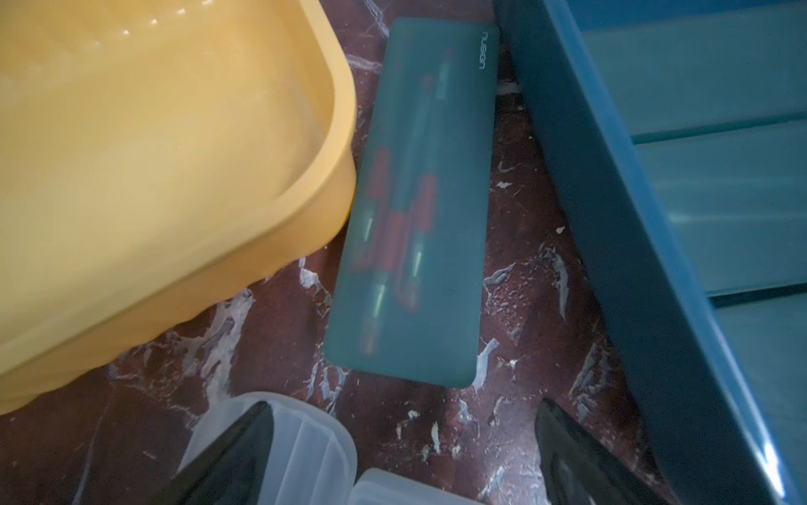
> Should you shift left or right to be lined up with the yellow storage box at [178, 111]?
Left.
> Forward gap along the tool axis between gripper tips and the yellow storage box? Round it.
Approx. 0.15 metres.
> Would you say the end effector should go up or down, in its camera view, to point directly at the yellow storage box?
Up.
